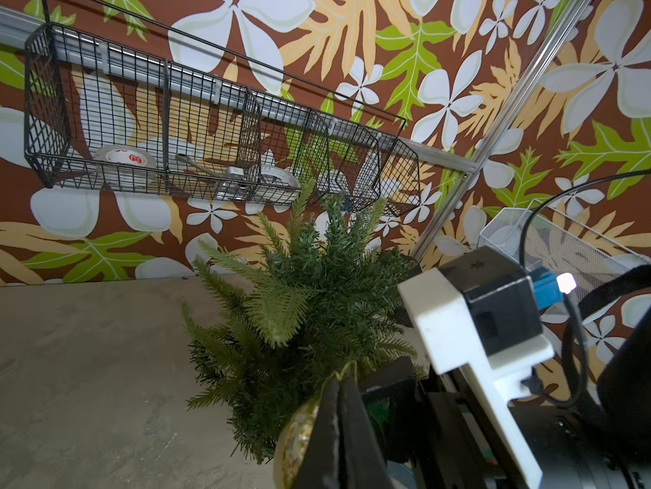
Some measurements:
From the lens, the spot at (85, 331) is about 0.477 m away.
In camera coordinates, the spot at (59, 390) has a depth of 0.409 m.
A string stretched from the spot at (323, 281) to the spot at (511, 318) would measure 0.187 m.
